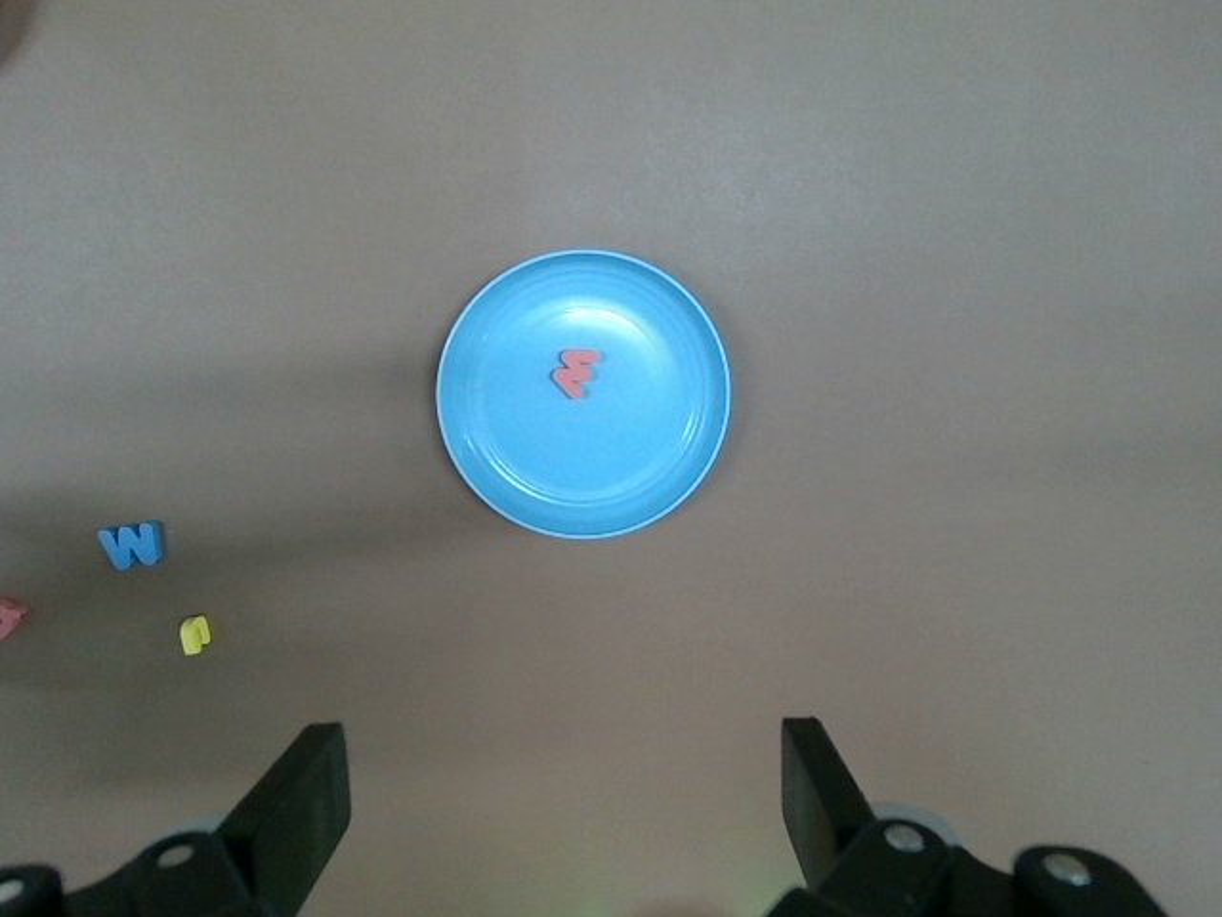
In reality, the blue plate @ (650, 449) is 19.9 centimetres wide.
